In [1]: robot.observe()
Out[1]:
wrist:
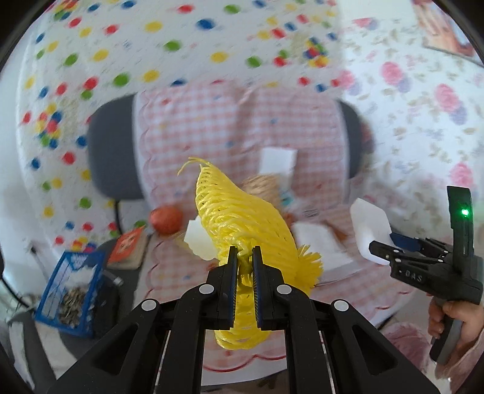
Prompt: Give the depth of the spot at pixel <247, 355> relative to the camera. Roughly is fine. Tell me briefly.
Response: Roughly 18 cm.

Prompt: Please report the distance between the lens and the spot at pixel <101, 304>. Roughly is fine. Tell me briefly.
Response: Approximately 20 cm.

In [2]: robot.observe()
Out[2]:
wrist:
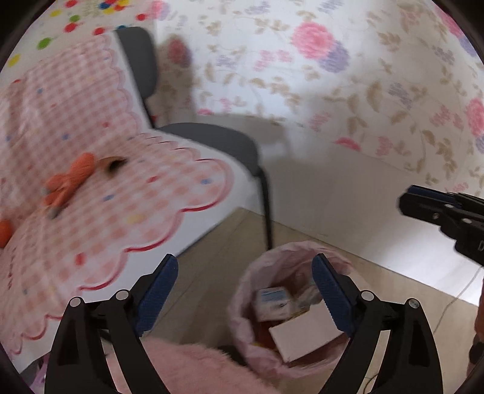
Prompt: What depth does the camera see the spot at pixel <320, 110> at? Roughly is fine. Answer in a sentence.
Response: The spot at pixel <320, 110> sits about 41 cm away.

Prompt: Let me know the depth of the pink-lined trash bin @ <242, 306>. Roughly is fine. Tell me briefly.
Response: Somewhere near 30 cm.

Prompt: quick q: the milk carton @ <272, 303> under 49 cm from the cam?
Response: yep

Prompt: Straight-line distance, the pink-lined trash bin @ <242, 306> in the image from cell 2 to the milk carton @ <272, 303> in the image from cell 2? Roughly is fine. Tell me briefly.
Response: About 8 cm, straight-line.

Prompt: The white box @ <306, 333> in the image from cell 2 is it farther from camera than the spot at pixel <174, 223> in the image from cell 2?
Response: yep

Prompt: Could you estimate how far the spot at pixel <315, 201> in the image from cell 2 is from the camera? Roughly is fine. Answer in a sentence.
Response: It's about 60 cm away.

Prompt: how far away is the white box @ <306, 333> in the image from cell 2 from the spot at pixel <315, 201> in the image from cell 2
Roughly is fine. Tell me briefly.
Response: 44 cm

